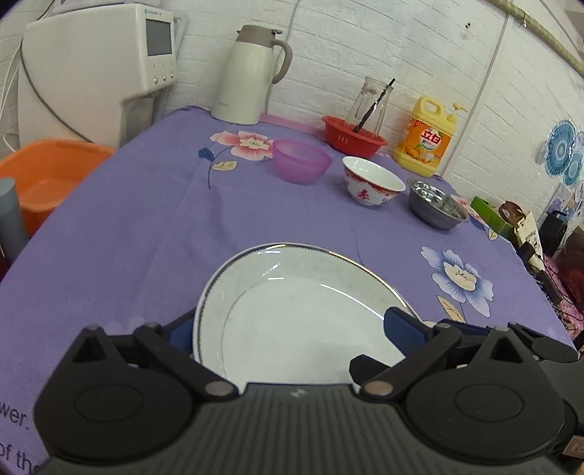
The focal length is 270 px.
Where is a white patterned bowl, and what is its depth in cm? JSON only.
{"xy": [372, 185], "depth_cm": 37.9}
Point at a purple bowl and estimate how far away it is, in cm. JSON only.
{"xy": [301, 164], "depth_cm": 38.0}
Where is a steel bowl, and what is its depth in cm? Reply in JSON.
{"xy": [424, 201], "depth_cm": 42.4}
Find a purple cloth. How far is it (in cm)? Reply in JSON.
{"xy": [128, 253], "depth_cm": 20.5}
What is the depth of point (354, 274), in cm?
20.3
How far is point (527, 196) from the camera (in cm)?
96.4
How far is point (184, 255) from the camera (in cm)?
22.7
